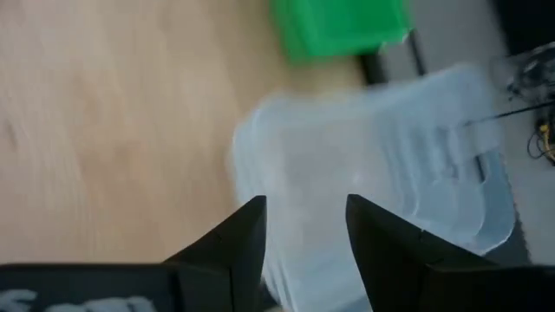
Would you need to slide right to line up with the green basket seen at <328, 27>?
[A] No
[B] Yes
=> [B]
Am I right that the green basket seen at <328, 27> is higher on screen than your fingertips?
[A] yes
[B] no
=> [A]
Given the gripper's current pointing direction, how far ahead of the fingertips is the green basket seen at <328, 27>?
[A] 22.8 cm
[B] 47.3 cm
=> [A]
